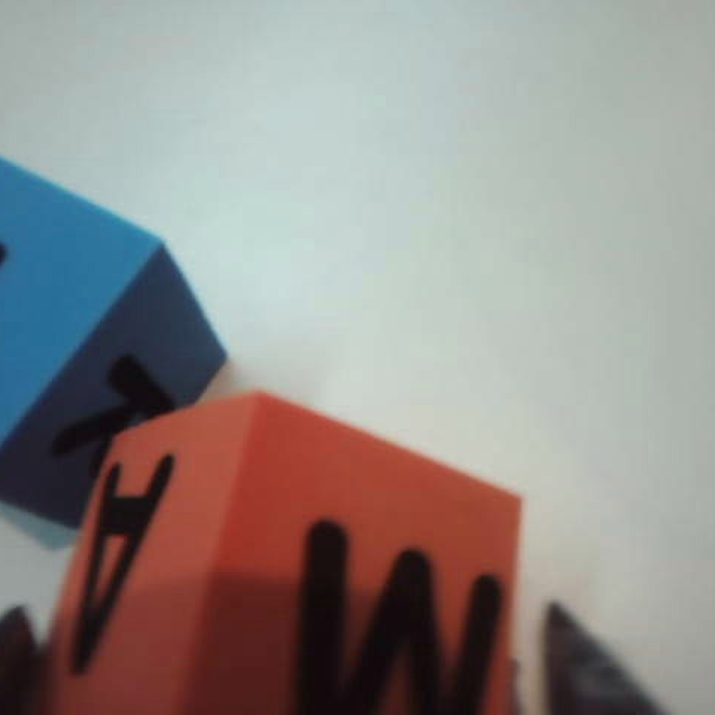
To fix the centring error on the blue block located at (32, 326), should the camera be rotated left or right?

left

Taking min over x of the image's centre point and the blue block located at (32, 326), which would be picked, the object or the centre?

the object

Suppose the image is a map with north at the top. Is the orange block located at (276, 562) north of the blue block located at (32, 326)?

no

Suppose a sound pulse were emitted from the camera. Which would it hit later, the blue block located at (32, 326) or the orange block located at (276, 562)?

the blue block

Scanning the photo bottom row first and moving up, which gets encountered later, the blue block located at (32, 326) or the orange block located at (276, 562)?

the blue block

